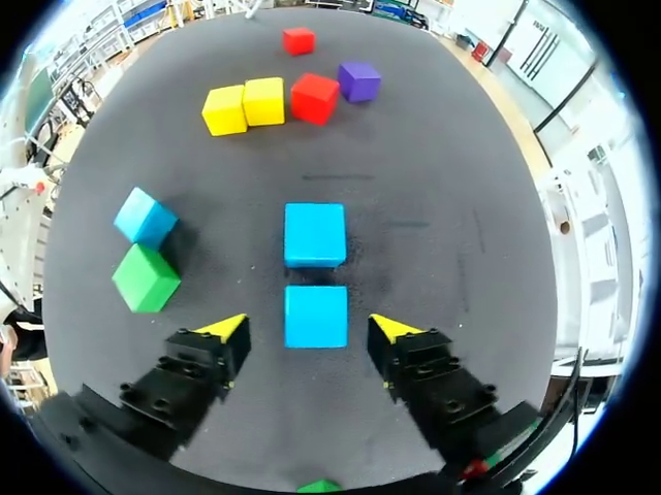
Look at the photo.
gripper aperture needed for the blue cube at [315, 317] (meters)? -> 0.030
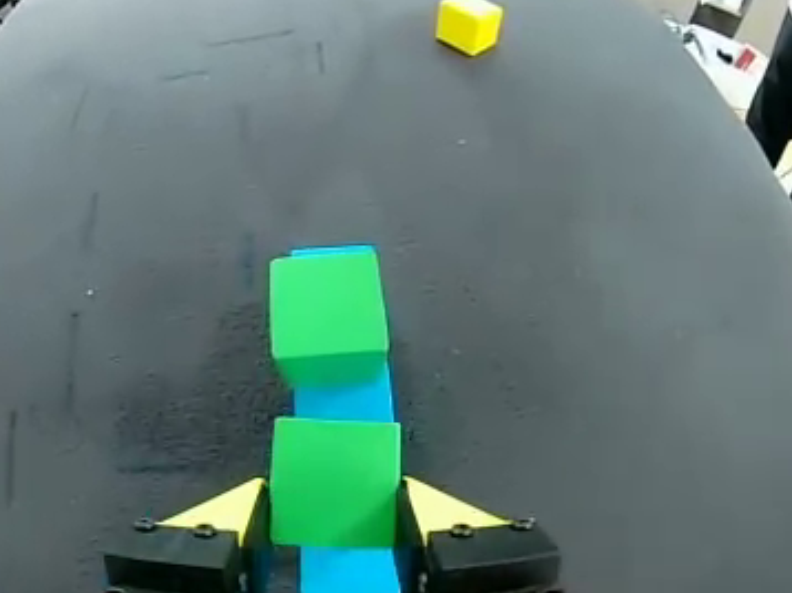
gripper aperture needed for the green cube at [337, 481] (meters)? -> 0.032
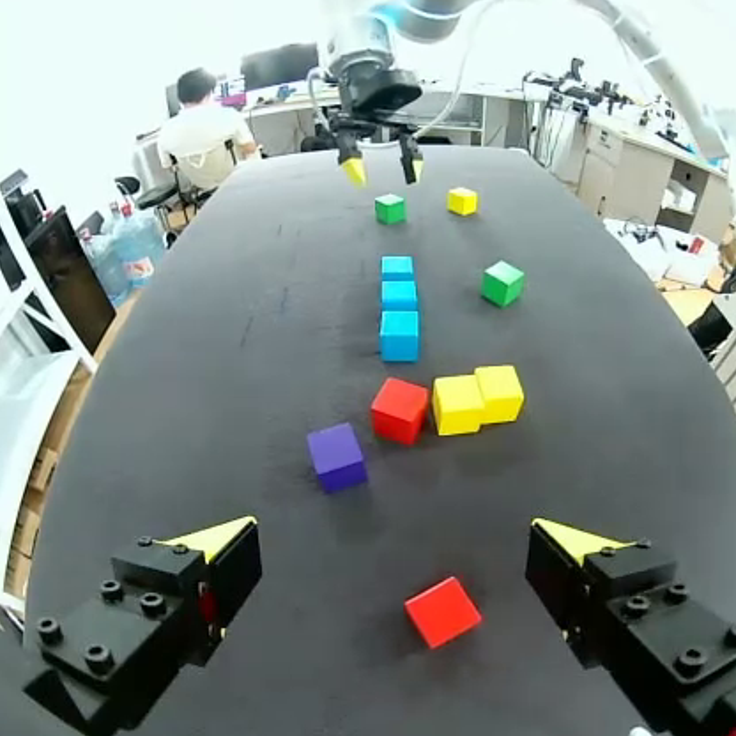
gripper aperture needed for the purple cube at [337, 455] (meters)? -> 0.030
